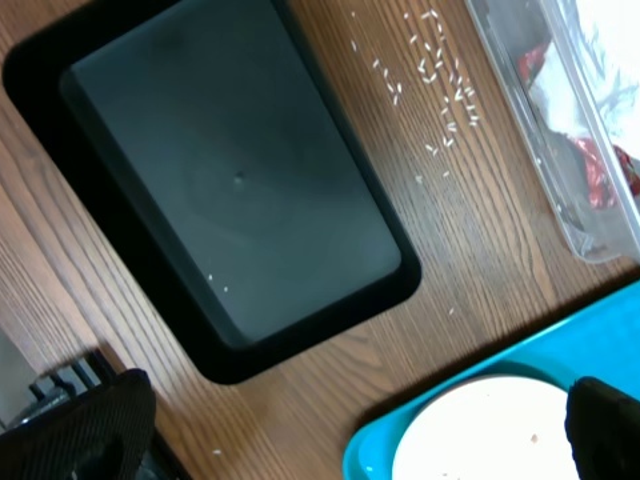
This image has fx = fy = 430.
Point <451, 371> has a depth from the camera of thirty-seven centimetres.
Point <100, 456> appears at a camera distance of eight centimetres.
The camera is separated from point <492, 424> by thirty-seven centimetres.
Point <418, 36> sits thirty-one centimetres from the camera.
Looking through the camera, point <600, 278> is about thirty-four centimetres away.
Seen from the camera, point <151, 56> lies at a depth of thirty-two centimetres.
